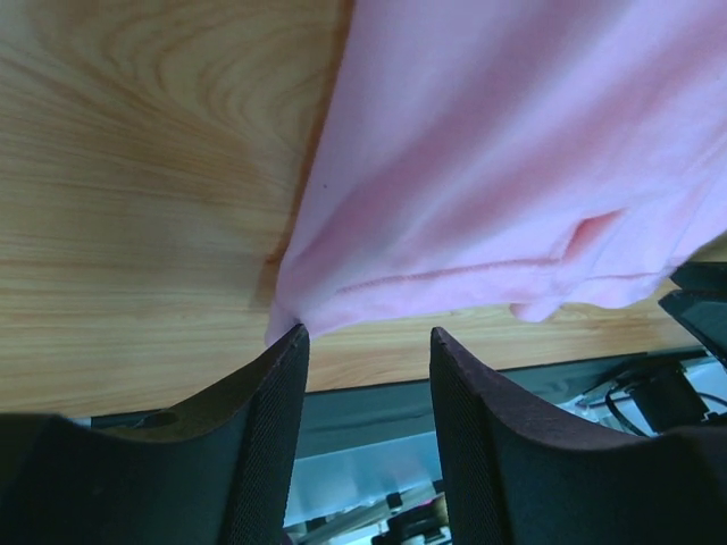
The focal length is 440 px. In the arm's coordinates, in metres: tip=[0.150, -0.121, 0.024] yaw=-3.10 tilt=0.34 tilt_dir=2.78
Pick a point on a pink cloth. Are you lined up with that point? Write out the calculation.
Pink cloth: pixel (524, 153)
Going straight down, the gripper lands at: (355, 301)
Gap right in the image ≈ 0.051 m
Gap up in the image ≈ 0.052 m
Image right, in the arm's axes = (cos(yaw), sin(yaw)) = (cos(-3.10), sin(-3.10)) = (-0.999, -0.042)
Image up, in the arm's axes = (-sin(yaw), cos(yaw)) = (0.042, -0.999)
Move = gap right × image right + gap up × image up = 0.051 × (-0.999, -0.042) + 0.052 × (0.042, -0.999) = (-0.049, -0.054) m
Target = tip + move = (0.150, -0.121) + (-0.049, -0.054) = (0.101, -0.175) m
Distance to move = √((-0.049)² + (-0.054)²) = 0.073 m
Lined up (within 0.02 m)? 0.073 ≥ 0.02, so no
